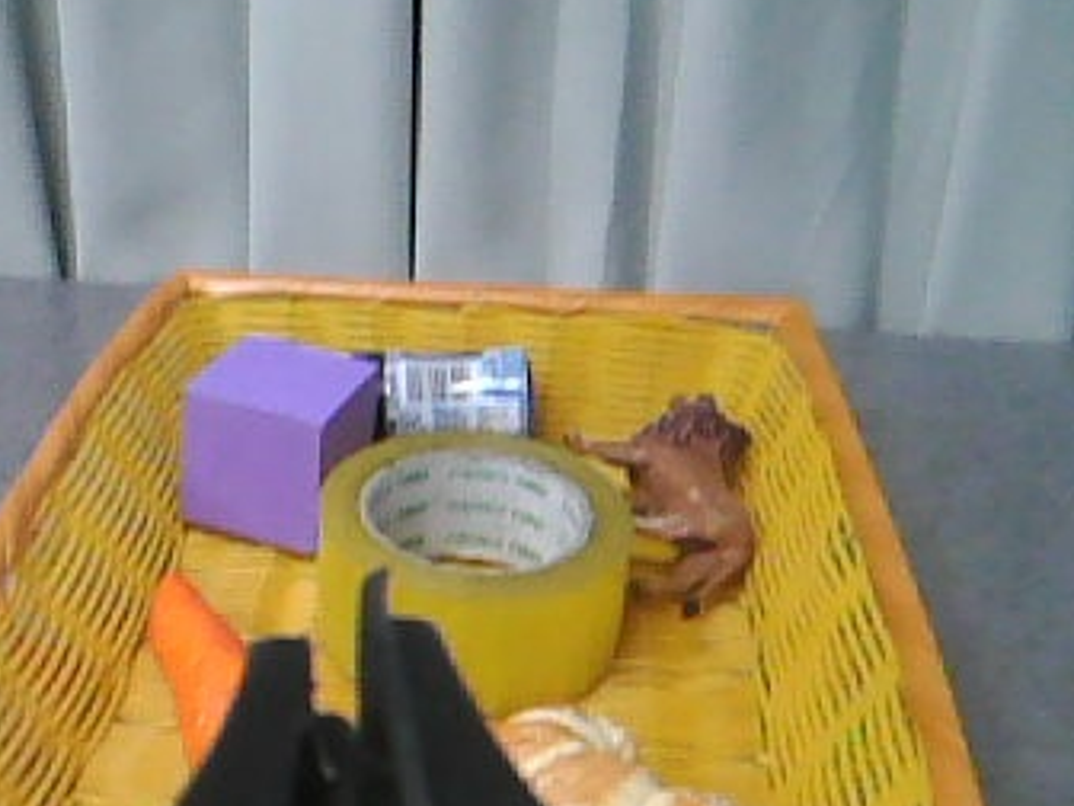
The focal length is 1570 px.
If a spotlight sweeping sideways lit the orange carrot first and then the tape, which way was it moving, left or right?
right
Which way should the orange carrot slide to reach the farther side edge of the photo, right or left?
right
